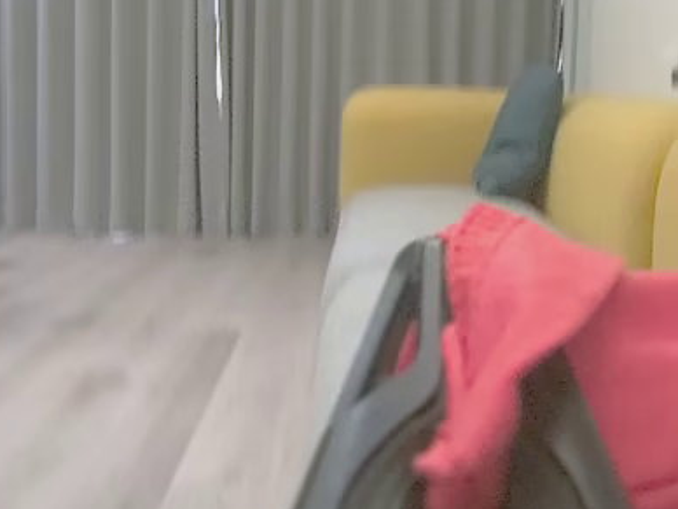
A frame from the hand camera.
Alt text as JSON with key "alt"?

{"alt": "A gripper holding a pinkish-red cloth beside a yellow sofa, with grey curtains behind"}

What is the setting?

An indoor living area

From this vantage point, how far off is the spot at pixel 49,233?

3.80 meters

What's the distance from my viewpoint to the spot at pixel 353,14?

3.62 meters

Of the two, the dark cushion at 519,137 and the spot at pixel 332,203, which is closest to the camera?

The dark cushion at 519,137

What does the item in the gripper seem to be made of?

It seems to be made of soft fabric with a ribbed edge.

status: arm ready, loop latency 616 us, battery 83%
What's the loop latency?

616 us

